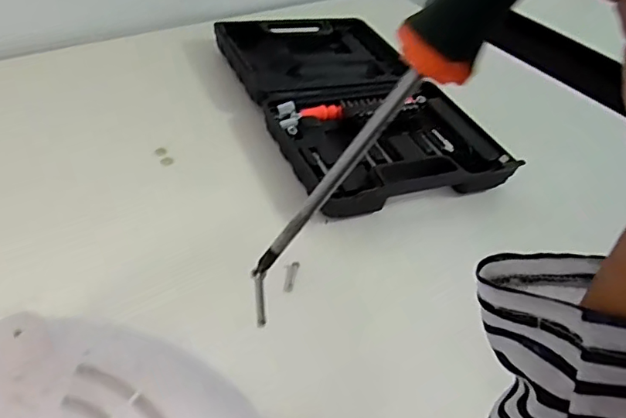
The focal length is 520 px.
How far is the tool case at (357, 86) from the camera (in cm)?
57.0
